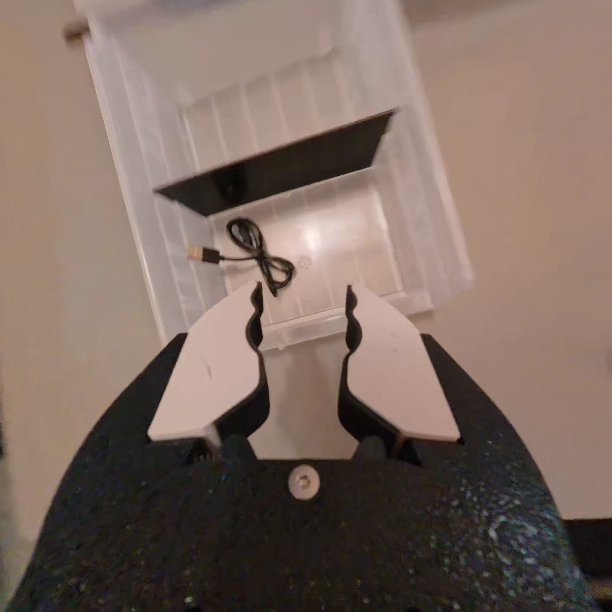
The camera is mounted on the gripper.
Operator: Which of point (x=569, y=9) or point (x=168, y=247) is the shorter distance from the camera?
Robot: Point (x=168, y=247).
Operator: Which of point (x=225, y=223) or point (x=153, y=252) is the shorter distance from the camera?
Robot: Point (x=153, y=252).
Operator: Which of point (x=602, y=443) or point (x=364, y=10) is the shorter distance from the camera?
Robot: Point (x=364, y=10).
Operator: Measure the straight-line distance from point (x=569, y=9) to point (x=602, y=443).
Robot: 41.4 centimetres.
